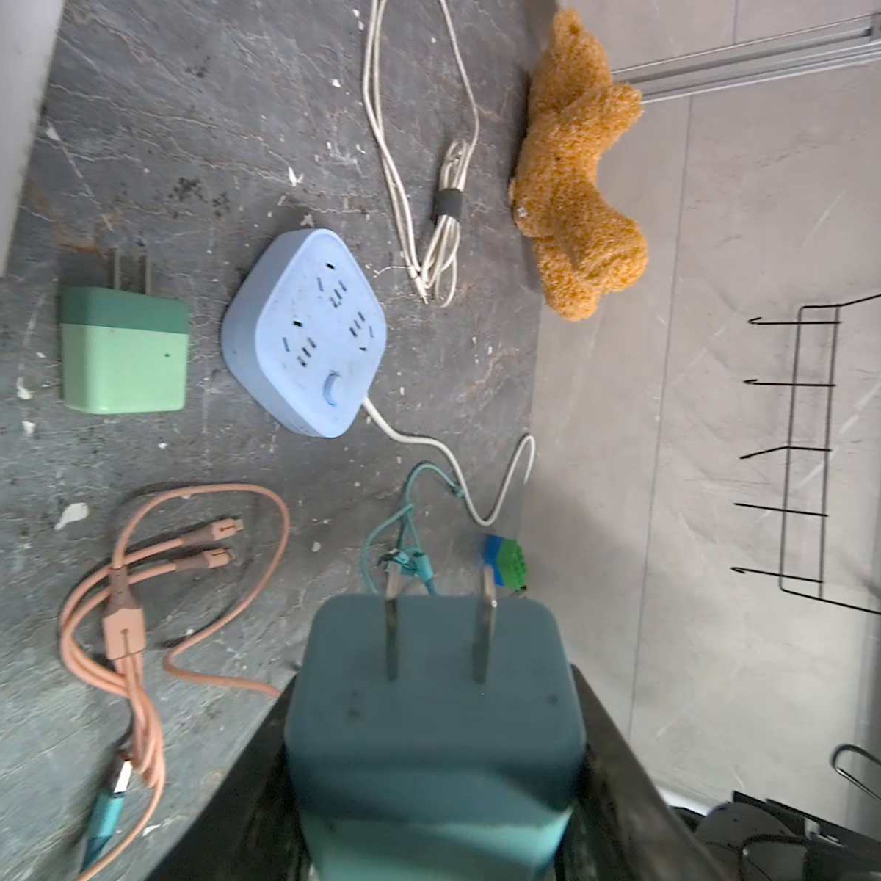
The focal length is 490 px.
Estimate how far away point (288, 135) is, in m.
0.29
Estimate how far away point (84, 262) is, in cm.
20.2
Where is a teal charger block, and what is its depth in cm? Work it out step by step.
Location: (434, 763)
Endpoints: (285, 737), (586, 737)
Apparent size = 586 - 285 = 301 px
Real size: about 4.3 cm
Distance from the camera = focal length * real size / apparent size = 490 * 4.3 / 301 = 7.0 cm
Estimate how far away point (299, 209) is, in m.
0.30
